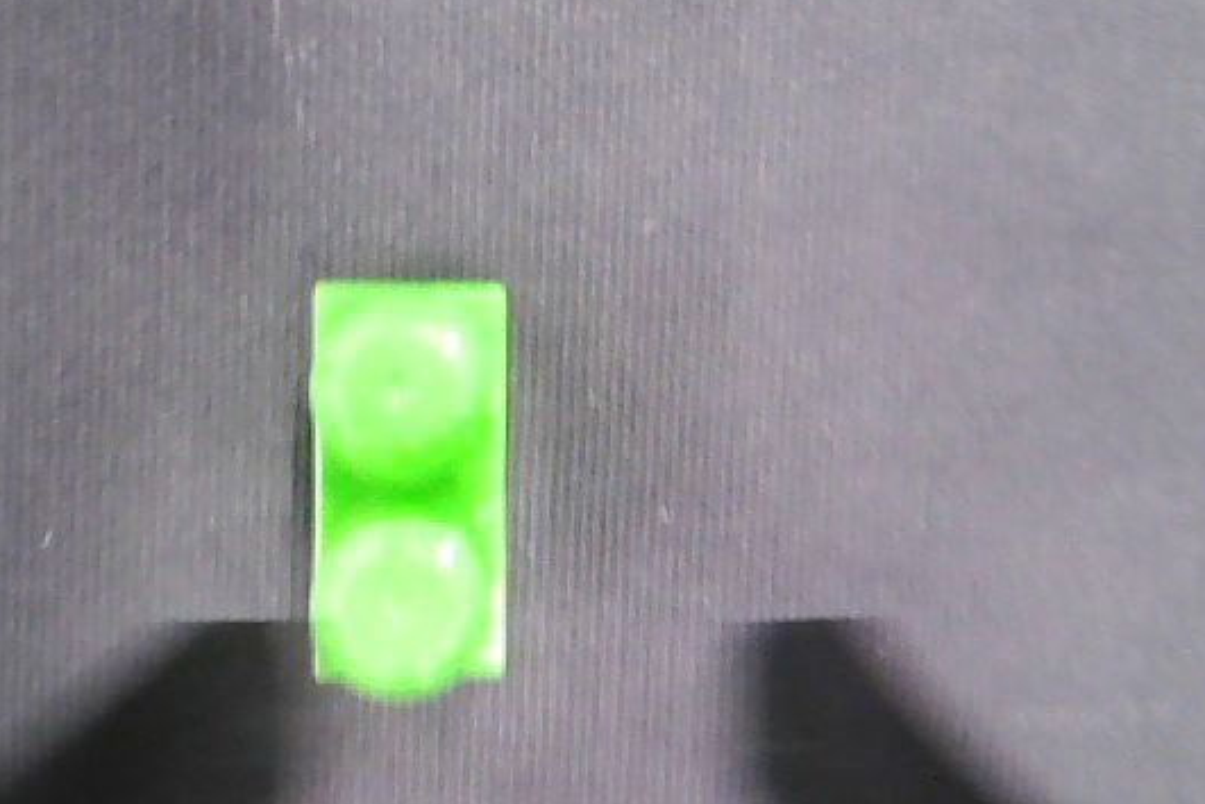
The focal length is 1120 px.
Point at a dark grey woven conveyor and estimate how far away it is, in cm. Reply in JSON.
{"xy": [947, 216], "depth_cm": 20.8}
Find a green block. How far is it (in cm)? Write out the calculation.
Position in the image: (409, 489)
Edges: (408, 280), (408, 698)
Size in pixels = 698 - 280 = 418 px
Actual size: about 6.4 cm
Depth = focal length * actual size / size in pixels = 1120 * 6.4 / 418 = 17.1 cm
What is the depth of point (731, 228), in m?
0.21
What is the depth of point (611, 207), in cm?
21.0
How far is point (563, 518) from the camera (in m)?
0.22
